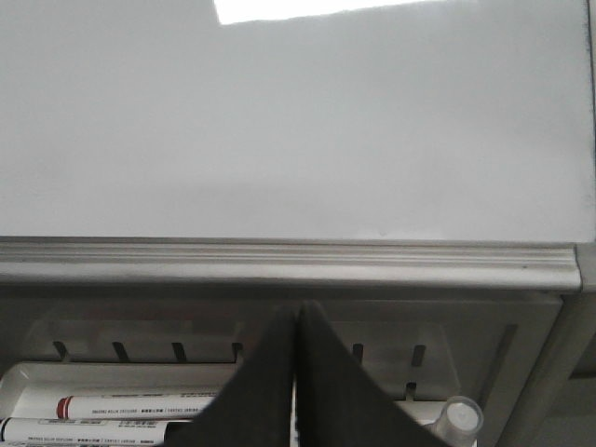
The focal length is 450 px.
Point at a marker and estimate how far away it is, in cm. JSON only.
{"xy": [184, 404], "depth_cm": 30.2}
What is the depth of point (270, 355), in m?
0.086
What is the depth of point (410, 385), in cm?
33.0
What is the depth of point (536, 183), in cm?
19.0
